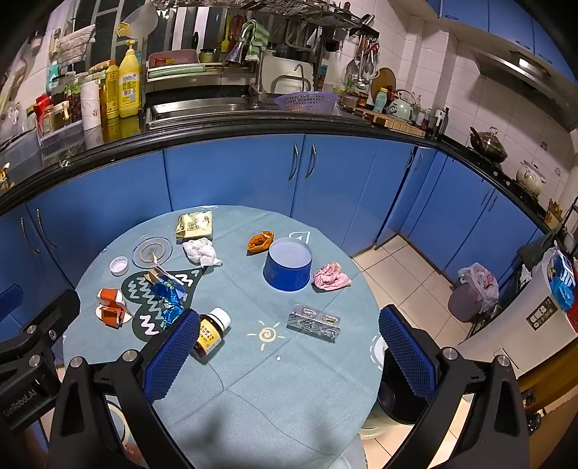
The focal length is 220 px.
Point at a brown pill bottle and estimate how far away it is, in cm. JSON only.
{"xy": [211, 334], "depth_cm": 24.3}
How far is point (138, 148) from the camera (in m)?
0.341
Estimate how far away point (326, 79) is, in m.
0.952
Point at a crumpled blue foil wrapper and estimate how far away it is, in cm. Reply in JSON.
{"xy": [170, 299], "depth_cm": 27.6}
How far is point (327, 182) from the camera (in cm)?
74.2
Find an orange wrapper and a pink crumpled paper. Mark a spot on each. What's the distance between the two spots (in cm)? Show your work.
Orange wrapper: pixel (259, 242), depth ≈ 42.2 cm
Pink crumpled paper: pixel (331, 278), depth ≈ 36.4 cm
Gap in the image plane ≈ 14.0 cm
Depth gap = 42.2 - 36.4 = 5.8 cm
Total distance = sqrt(gap in the image plane^2 + depth gap^2) = sqrt(14.0^2 + 5.8^2) = 15.2 cm
